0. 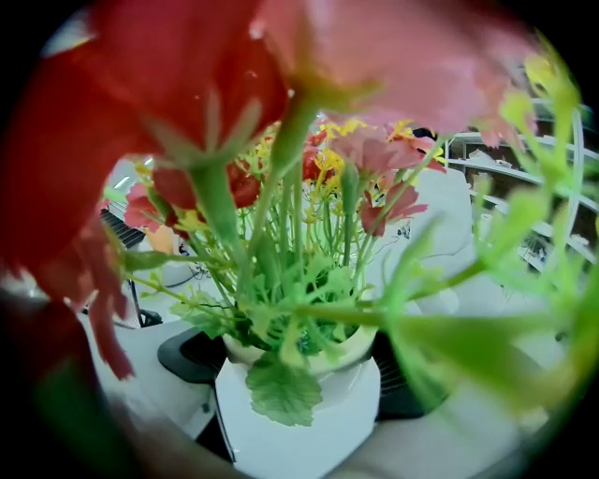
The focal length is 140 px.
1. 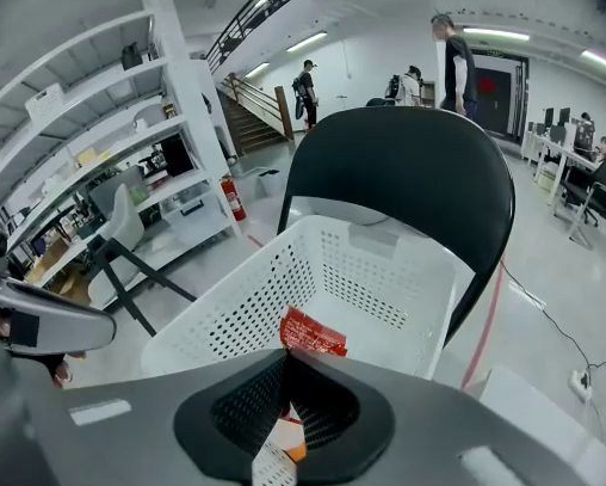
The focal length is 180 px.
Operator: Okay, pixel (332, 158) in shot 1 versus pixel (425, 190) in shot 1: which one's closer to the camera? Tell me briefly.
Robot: Pixel (425, 190) in shot 1 is closer to the camera.
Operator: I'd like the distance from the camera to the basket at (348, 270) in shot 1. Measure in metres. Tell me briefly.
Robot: Maybe 0.33 m.
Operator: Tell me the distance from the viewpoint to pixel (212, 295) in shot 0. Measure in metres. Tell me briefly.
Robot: About 1.16 m from the camera.
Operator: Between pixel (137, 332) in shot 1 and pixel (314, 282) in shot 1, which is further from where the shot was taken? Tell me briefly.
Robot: I think pixel (137, 332) in shot 1.
